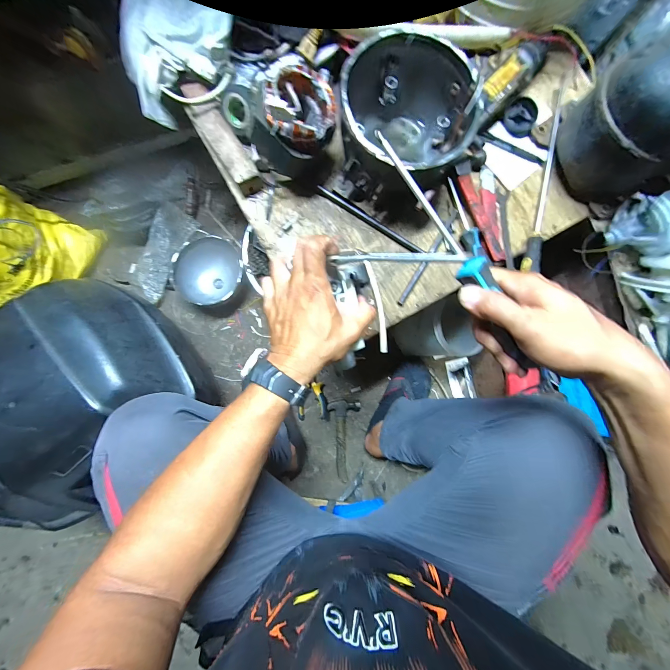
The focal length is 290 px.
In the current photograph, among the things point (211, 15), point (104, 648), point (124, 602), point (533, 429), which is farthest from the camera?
point (211, 15)

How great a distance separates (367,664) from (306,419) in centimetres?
58.3

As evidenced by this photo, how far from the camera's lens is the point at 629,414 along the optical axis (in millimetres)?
222

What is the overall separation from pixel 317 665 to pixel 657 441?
0.28 meters

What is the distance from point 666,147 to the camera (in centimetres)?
36.2

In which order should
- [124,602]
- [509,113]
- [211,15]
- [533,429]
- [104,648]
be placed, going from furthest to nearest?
[509,113] > [211,15] > [533,429] > [124,602] > [104,648]

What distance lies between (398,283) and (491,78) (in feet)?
1.13

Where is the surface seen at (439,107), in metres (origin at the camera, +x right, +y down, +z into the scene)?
(0.160, -0.350, 0.442)

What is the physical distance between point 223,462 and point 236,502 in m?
0.04

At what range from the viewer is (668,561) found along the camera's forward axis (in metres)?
0.23

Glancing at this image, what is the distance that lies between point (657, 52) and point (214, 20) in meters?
0.56

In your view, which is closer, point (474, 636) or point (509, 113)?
point (474, 636)

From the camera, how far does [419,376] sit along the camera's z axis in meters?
0.76

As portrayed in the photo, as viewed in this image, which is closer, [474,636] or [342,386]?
[474,636]

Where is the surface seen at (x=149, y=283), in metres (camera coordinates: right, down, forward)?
(-0.475, -0.133, 0.736)

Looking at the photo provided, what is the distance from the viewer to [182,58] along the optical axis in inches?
16.29

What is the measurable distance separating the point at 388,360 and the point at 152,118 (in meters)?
0.68

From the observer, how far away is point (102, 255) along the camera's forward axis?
77.0 centimetres

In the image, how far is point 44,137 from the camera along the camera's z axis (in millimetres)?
654

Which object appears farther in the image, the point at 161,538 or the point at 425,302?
the point at 425,302

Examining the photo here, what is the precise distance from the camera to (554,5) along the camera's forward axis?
45.8 cm

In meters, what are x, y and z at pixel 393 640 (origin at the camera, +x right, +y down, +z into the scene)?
(0.041, 0.215, 0.202)

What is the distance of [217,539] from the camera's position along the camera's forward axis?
0.864 feet
